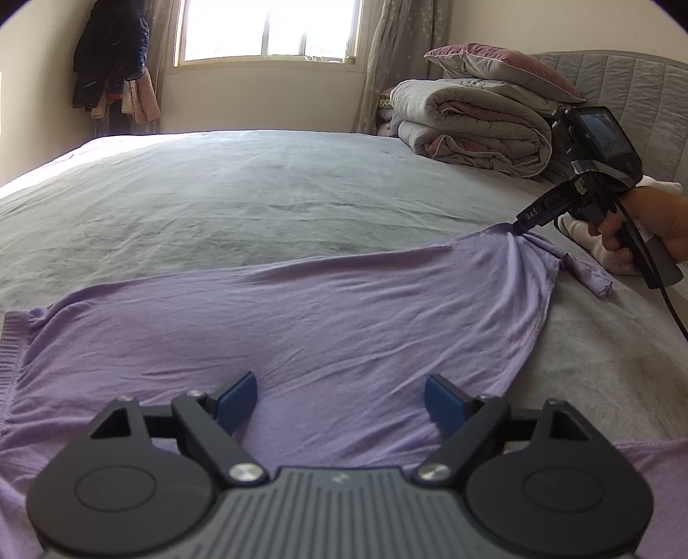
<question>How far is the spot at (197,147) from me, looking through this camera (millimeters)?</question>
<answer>788 millimeters</answer>
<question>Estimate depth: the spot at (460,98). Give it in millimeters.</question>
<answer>792 millimeters</answer>
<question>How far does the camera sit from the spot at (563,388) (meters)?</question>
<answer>0.164 meters</answer>
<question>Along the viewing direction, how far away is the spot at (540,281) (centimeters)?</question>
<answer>28.9 centimeters</answer>
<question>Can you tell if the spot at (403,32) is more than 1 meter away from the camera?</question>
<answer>Yes</answer>
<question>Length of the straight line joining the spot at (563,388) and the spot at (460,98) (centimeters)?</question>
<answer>95.4 centimeters</answer>
